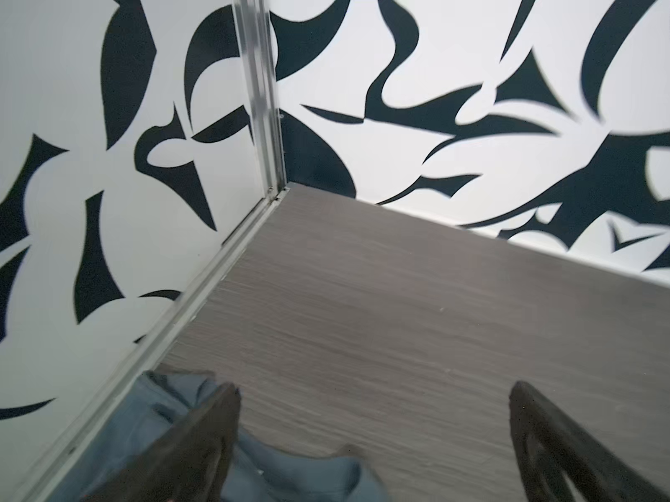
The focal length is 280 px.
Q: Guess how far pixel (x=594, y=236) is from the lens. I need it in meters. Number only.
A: 0.408
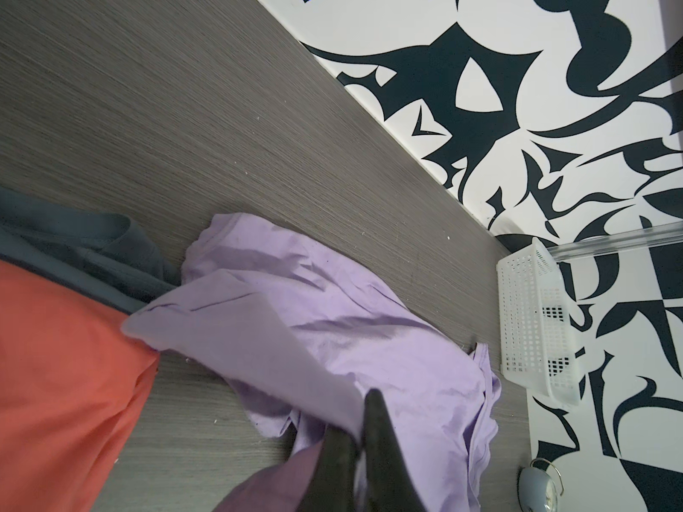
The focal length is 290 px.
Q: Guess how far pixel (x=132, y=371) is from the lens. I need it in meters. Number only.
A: 0.198
